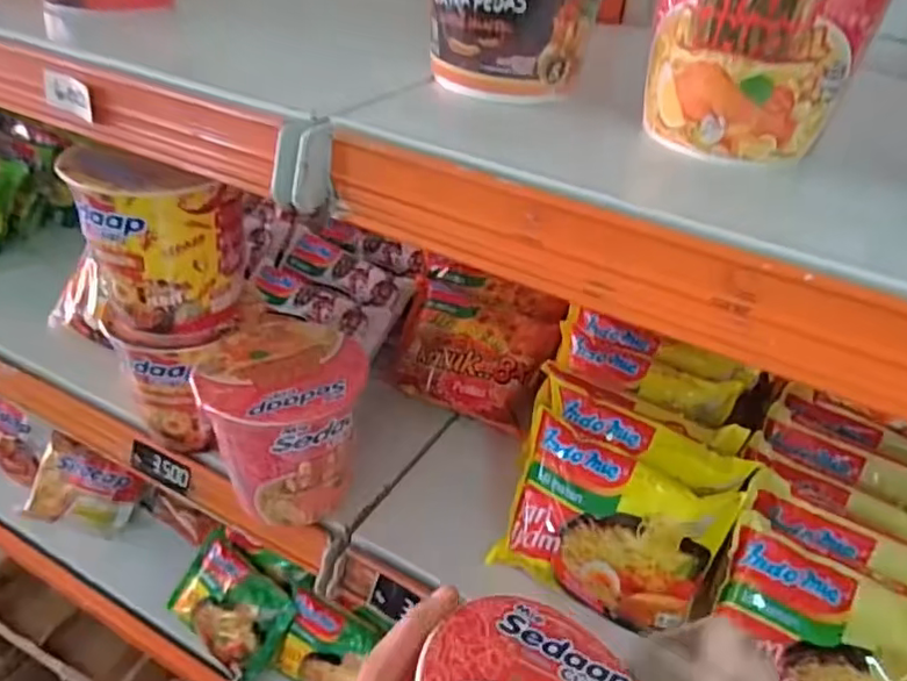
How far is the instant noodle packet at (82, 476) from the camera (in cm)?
89.1
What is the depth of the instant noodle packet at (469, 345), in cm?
57.8
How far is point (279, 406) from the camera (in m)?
0.418
